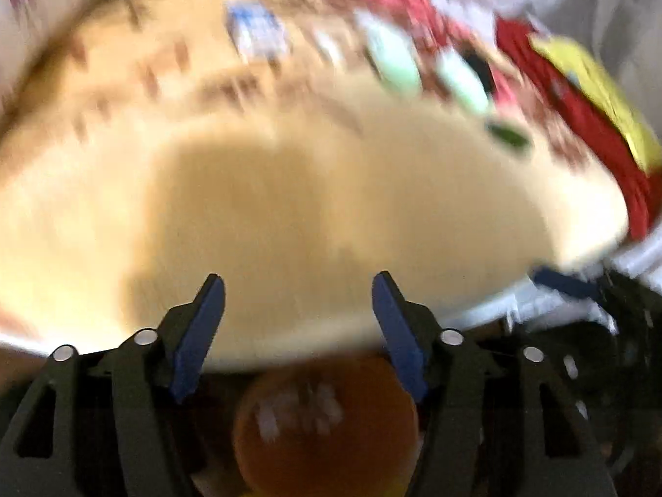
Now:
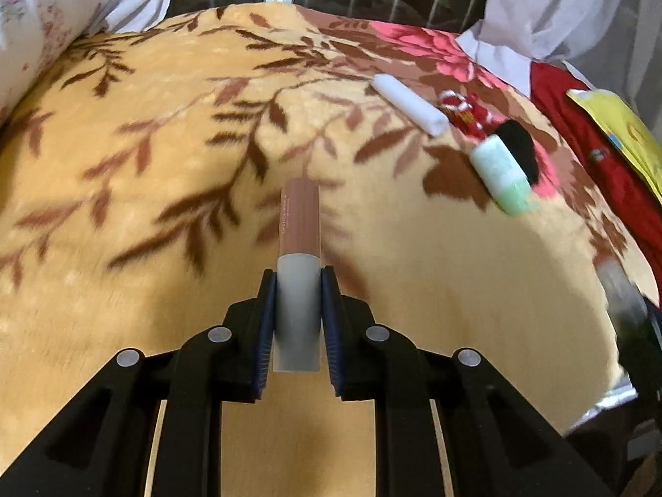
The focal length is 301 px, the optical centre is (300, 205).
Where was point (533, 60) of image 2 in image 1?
[497, 13]
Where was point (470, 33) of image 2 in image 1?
out of view
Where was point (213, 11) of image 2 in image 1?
out of view
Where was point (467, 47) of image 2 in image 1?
[438, 3]
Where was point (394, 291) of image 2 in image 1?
[382, 132]
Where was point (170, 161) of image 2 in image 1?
[206, 61]
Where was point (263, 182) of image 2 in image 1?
[279, 73]
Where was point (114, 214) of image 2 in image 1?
[166, 92]
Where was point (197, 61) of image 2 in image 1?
[211, 6]
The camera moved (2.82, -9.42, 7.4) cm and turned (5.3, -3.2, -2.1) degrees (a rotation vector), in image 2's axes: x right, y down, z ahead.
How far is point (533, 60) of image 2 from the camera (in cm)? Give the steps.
Same point in image 1: (497, 13)
Lens distortion: too large to triangulate
Estimated depth ≈ 48.1 cm
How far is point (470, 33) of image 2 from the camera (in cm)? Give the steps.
Same point in image 1: out of view, so can't triangulate
Estimated depth ≈ 51.9 cm
